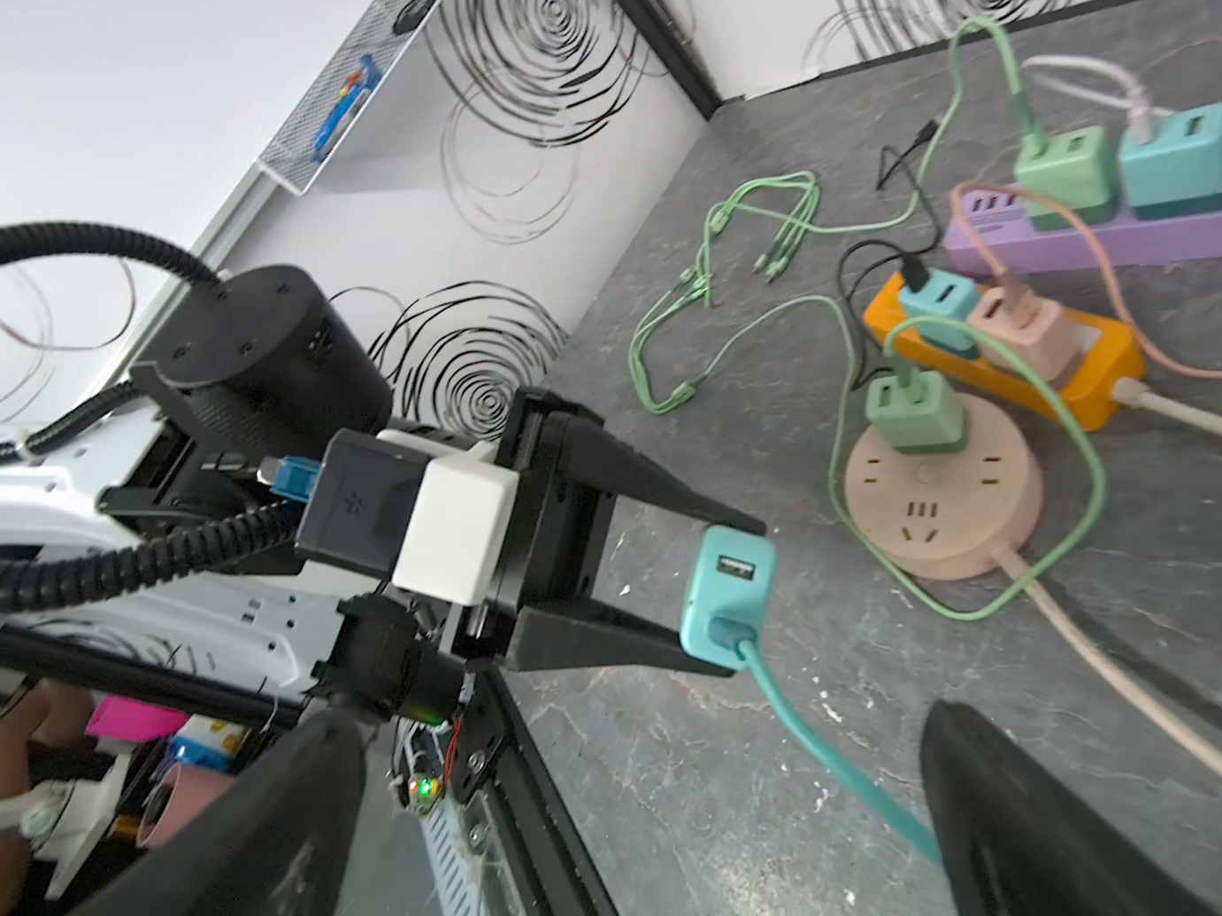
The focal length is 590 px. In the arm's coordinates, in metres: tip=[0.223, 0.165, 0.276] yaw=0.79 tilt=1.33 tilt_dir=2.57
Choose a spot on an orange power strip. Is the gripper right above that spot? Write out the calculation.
Orange power strip: at (1110, 345)
Spot straight below the gripper: (1064, 910)
Error right in the image ≈ 0.127 m
Error up in the image ≈ 0.202 m
Image right, in the arm's axes = (cos(yaw), sin(yaw)) = (cos(0.79), sin(0.79)) = (0.704, 0.710)
Image up, in the arm's axes = (-sin(yaw), cos(yaw)) = (-0.710, 0.704)
Move = error right × image right + error up × image up = 0.127 × (0.704, 0.710) + 0.202 × (-0.710, 0.704) = (-0.054, 0.232) m
New position = tip + move = (0.223, 0.165) + (-0.054, 0.232) = (0.169, 0.397) m
Distance to move = √((-0.054)² + 0.232²) = 0.238 m
Lined up (within 0.02 m)? 0.238 ≥ 0.02, so no
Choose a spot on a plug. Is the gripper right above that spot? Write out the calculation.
Plug: at (1180, 172)
Spot straight below the gripper: (1064, 910)
Error right in the image ≈ 0.189 m
Error up in the image ≈ 0.249 m
Image right, in the arm's axes = (cos(yaw), sin(yaw)) = (cos(0.79), sin(0.79)) = (0.704, 0.710)
Image up, in the arm's axes = (-sin(yaw), cos(yaw)) = (-0.710, 0.704)
Move = error right × image right + error up × image up = 0.189 × (0.704, 0.710) + 0.249 × (-0.710, 0.704) = (-0.044, 0.309) m
New position = tip + move = (0.223, 0.165) + (-0.044, 0.309) = (0.179, 0.474) m
Distance to move = √((-0.044)² + 0.309²) = 0.312 m
Lined up (within 0.02 m)? 0.312 ≥ 0.02, so no
